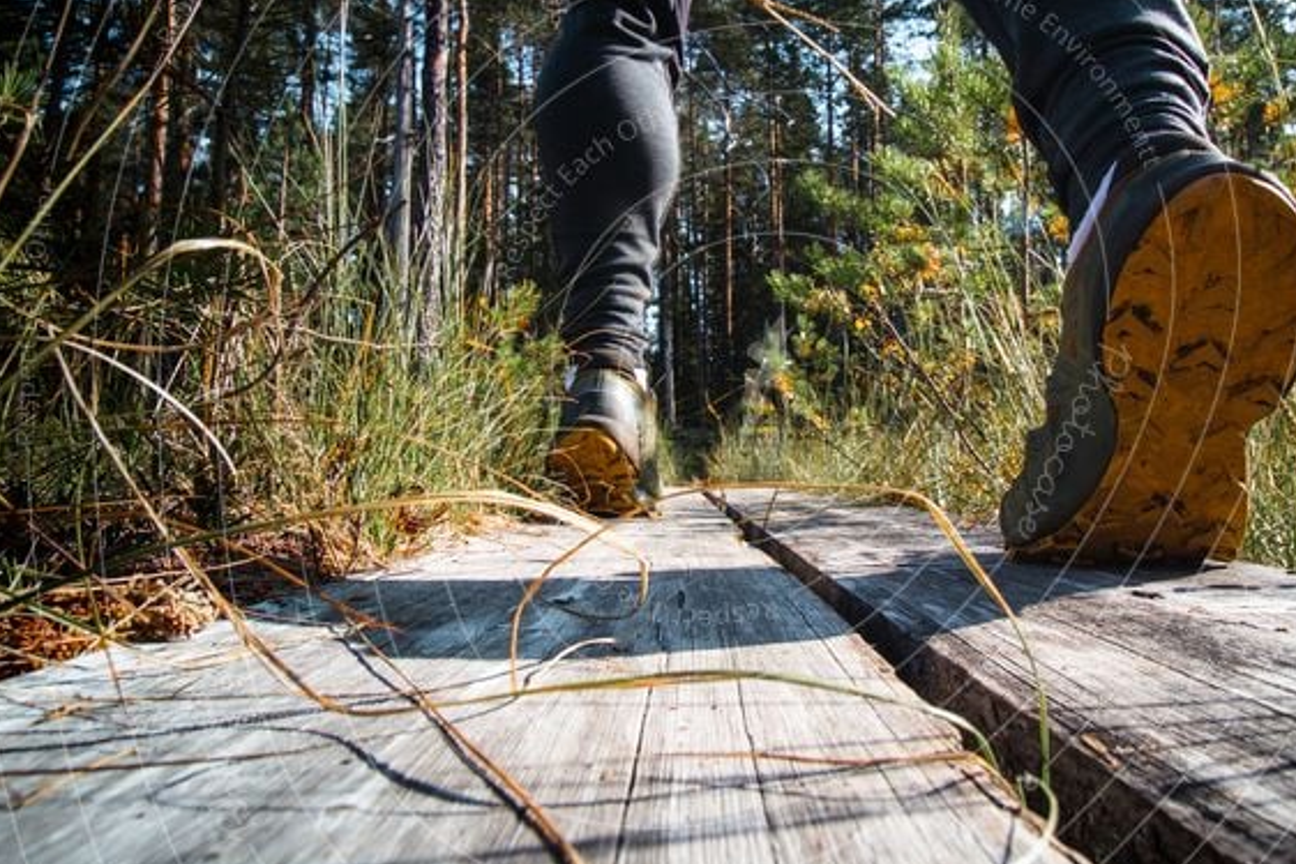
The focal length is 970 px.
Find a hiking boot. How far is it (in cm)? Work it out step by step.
Pixel: (1168, 365)
Edge pixels: (1094, 558), (1237, 162)
Apparent size = √((1237 - 1094)² + (558 - 162)²) = 421 px
Actual size ≈ 24.0 cm
Distance = focal length × actual size / apparent size = 970 × 24.0 / 421 = 55.3 cm
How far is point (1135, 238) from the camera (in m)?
0.523
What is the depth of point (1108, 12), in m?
0.588
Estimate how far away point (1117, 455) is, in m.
0.559
